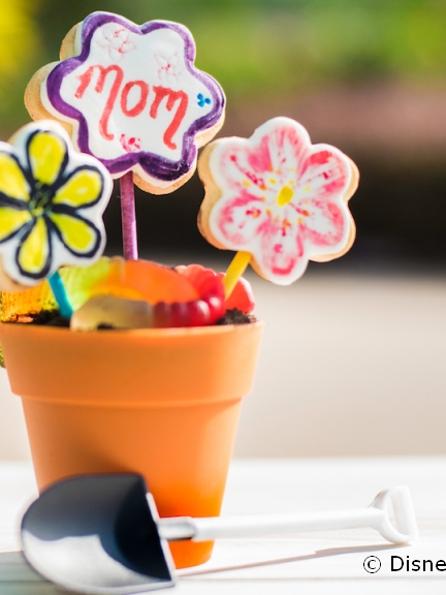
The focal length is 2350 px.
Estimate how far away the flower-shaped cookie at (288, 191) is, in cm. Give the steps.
Opposite edges: (278, 117), (278, 284)
True span ≈ 4.9 cm
Span in the image = 284 - 117 = 167 px
Depth = focal length * true span / span in the image = 2350 * 4.9 / 167 = 69.0 cm
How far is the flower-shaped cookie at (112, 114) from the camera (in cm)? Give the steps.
Opposite edges: (67, 35), (209, 140)
True span ≈ 5.3 cm
Span in the image = sqrt((209 - 67)^2 + (140 - 35)^2) = 177 px
Depth = focal length * true span / span in the image = 2350 * 5.3 / 177 = 70.4 cm
